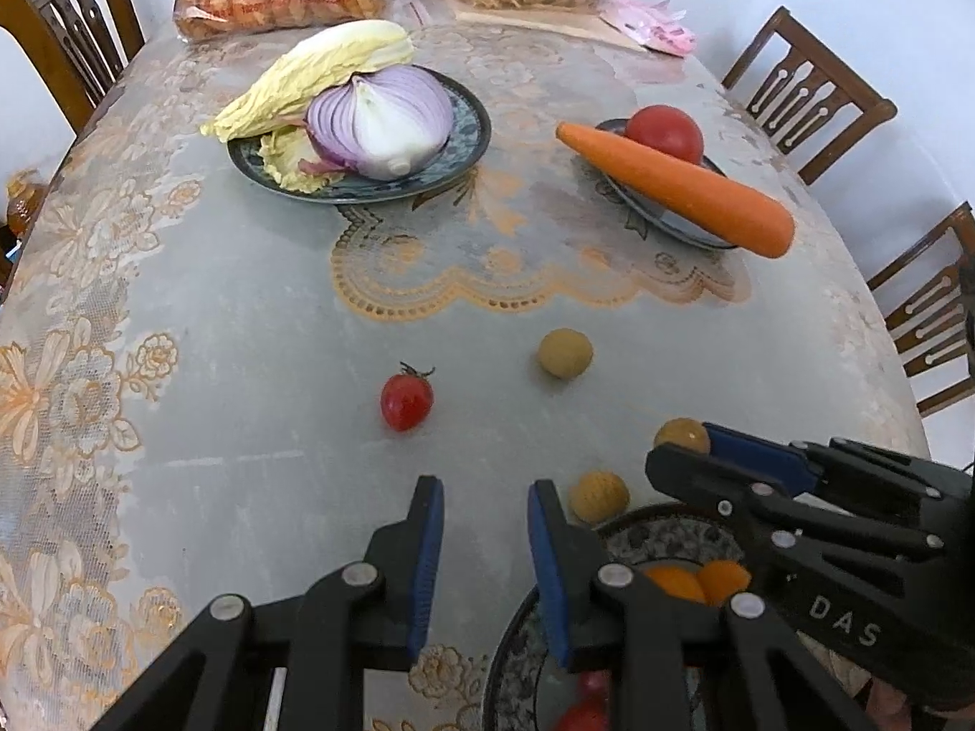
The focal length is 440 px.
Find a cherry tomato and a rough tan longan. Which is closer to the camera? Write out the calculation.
Cherry tomato: at (405, 398), depth: about 17.9 cm
Rough tan longan: at (564, 350), depth: about 20.4 cm
Compare the depths: 17.9 < 20.4
Closer: cherry tomato
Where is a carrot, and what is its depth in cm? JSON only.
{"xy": [732, 211], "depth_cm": 24.2}
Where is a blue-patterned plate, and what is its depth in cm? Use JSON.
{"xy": [469, 139], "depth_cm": 26.4}
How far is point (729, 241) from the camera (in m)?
0.275
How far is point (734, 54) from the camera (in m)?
0.802
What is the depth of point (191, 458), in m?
0.164
